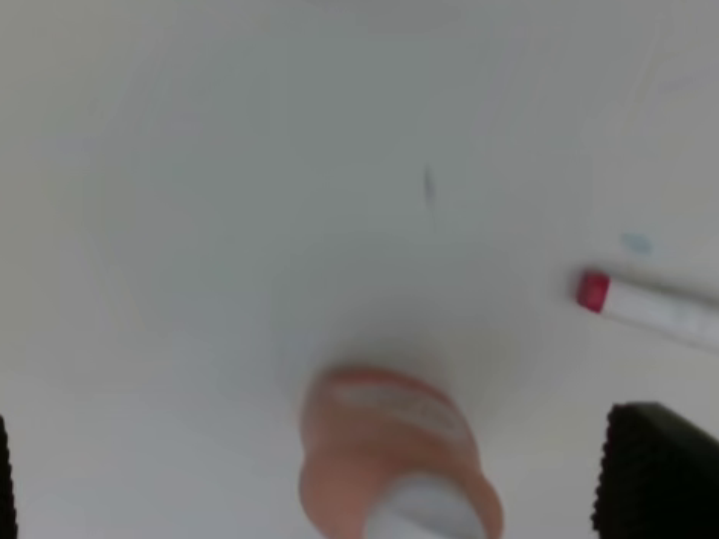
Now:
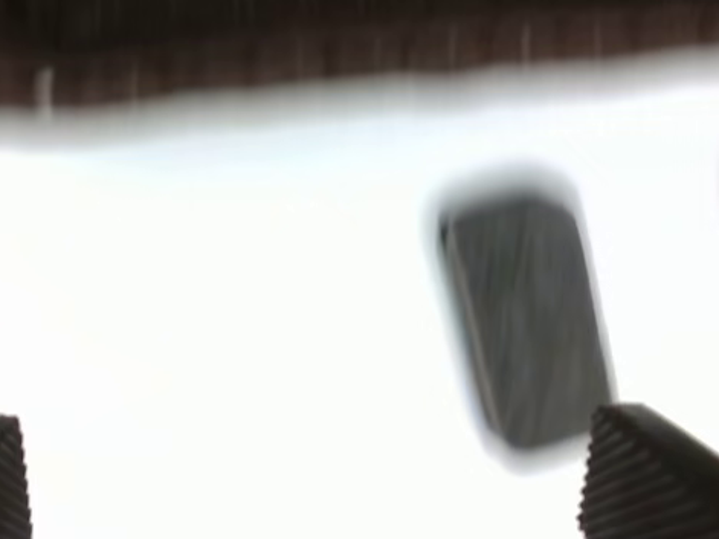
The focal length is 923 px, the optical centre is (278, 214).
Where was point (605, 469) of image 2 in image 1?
on the gripper
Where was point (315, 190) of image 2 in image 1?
out of view
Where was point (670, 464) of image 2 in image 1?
on the gripper
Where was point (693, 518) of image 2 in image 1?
on the gripper
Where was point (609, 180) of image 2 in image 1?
out of view
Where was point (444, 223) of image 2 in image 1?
out of view
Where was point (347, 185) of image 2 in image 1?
out of view
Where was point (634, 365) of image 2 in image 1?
out of view
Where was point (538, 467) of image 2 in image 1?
out of view
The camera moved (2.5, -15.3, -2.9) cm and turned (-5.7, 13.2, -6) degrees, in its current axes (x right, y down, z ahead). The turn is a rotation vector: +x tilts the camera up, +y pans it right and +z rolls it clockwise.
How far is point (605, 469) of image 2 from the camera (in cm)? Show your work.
Match in image 1: it moves with the camera, so can't triangulate
Depth by eye: about 11.5 cm
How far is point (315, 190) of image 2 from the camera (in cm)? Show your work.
Match in image 1: out of view, so can't triangulate
Depth by eye: about 32.0 cm
